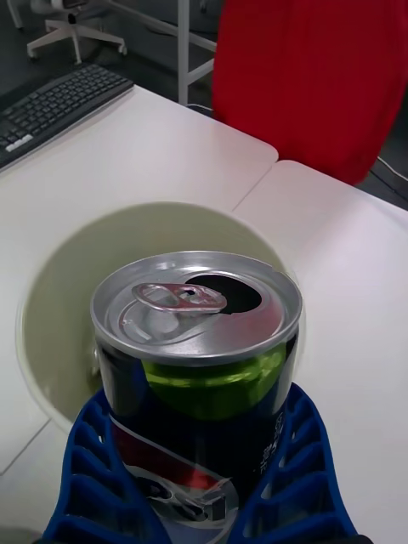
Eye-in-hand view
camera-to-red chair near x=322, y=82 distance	0.590 meters
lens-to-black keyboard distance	0.695 meters
